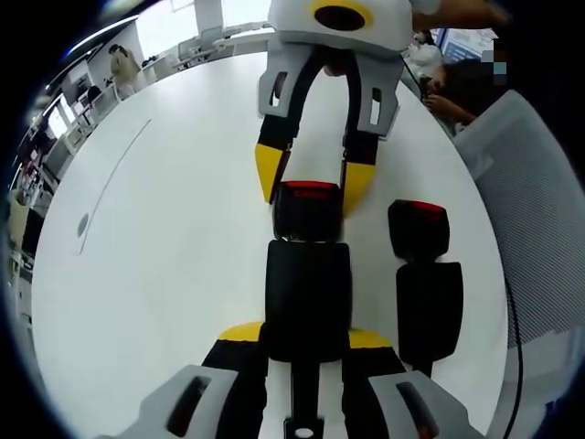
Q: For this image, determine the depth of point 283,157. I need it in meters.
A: 0.141 m.
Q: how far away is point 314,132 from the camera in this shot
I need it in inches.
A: 8.2 in.
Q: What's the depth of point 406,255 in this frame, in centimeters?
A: 13.7 cm.
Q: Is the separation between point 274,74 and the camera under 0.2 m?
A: Yes.
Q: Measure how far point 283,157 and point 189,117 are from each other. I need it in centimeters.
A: 23.0 cm.
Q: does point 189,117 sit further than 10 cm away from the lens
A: Yes.
